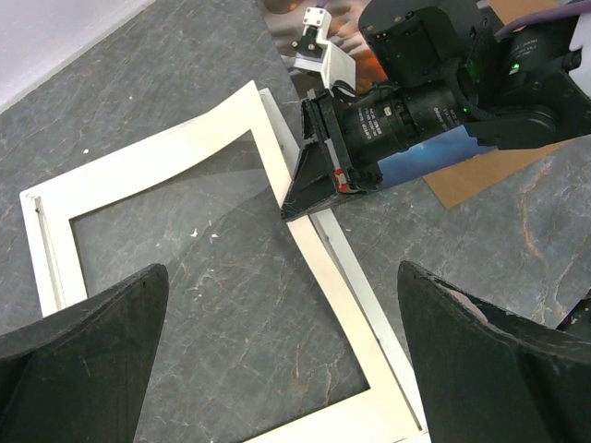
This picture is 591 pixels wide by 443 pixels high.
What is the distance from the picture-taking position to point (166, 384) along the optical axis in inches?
16.63

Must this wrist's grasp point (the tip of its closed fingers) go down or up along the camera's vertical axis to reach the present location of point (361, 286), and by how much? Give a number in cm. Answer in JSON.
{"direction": "down", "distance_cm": 5.0}

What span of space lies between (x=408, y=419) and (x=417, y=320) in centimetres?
31.3

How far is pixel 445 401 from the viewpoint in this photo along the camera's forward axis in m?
0.11

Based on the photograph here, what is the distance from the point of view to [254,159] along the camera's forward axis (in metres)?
0.51

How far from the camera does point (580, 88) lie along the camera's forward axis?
0.24 meters

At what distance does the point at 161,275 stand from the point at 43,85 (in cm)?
58.5

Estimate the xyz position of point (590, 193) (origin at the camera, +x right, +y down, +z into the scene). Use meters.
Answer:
(0.337, -0.032, 0.460)

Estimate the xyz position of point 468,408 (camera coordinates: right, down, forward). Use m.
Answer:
(0.040, 0.043, 0.092)

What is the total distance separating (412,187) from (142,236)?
33.1 cm

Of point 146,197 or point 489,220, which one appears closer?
point 489,220

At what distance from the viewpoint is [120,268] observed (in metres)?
0.47

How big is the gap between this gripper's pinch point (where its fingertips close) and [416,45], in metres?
0.21

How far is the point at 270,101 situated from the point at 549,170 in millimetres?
347

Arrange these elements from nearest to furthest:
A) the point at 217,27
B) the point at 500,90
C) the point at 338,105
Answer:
the point at 500,90 → the point at 338,105 → the point at 217,27

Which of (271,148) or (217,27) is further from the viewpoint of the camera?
(217,27)

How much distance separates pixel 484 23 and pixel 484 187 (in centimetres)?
23.6

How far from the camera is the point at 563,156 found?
1.568 ft

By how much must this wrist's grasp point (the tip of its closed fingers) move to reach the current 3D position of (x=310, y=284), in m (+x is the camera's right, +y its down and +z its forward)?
(0.022, 0.052, 0.299)

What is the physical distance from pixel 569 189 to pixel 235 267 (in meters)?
0.40

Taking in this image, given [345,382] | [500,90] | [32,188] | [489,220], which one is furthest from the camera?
[32,188]

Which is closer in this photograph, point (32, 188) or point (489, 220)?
point (489, 220)

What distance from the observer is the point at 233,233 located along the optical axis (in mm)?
476

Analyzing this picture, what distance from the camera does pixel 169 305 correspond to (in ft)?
1.48

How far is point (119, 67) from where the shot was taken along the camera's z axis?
0.58 meters

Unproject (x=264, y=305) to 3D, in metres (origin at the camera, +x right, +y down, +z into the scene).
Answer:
(-0.035, 0.094, 0.444)

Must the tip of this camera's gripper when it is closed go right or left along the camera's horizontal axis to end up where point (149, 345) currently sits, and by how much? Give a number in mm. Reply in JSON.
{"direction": "left", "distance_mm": 41}
